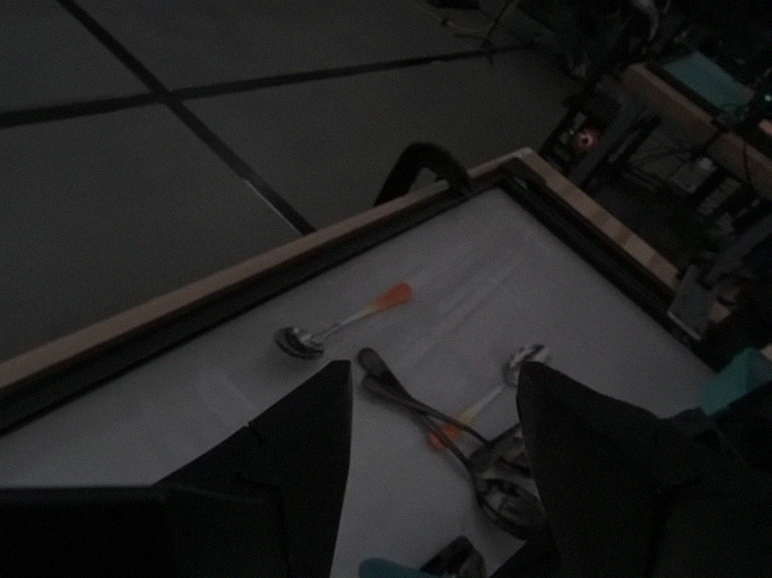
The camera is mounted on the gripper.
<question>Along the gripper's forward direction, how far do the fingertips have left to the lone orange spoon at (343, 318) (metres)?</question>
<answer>Approx. 0.31m</answer>
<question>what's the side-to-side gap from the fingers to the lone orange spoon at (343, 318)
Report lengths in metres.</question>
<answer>Left: 0.05m</answer>
